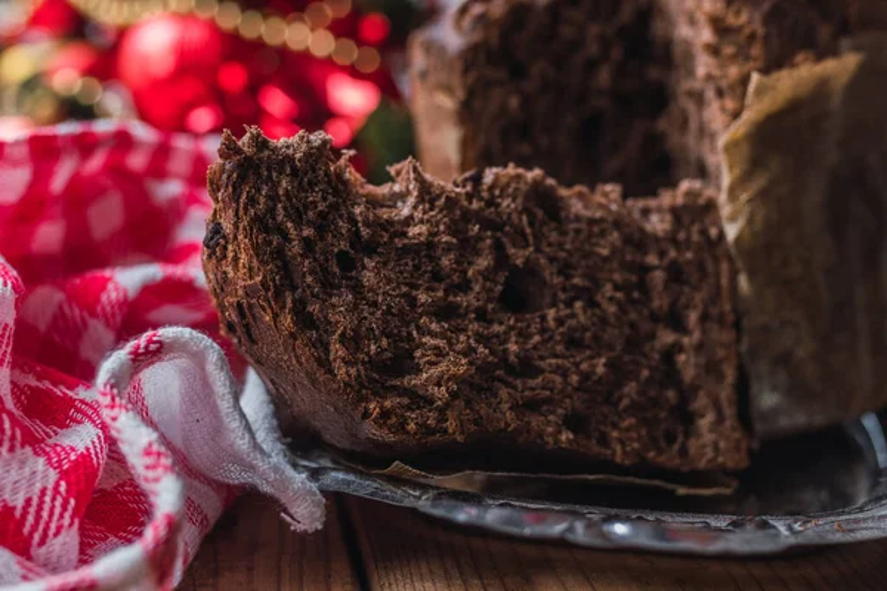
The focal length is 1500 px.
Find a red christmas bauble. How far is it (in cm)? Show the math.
Location: (172, 70)
Edge pixels: (161, 15), (185, 127)
Size in pixels = sqrt((185 - 161)^2 + (127 - 15)^2) = 115 px
Real size ≈ 6.0 cm
Distance from the camera = focal length * real size / size in pixels = 1500 * 6.0 / 115 = 78.3 cm
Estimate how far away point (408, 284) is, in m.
0.528
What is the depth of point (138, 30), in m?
0.785
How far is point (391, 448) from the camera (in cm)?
51.7
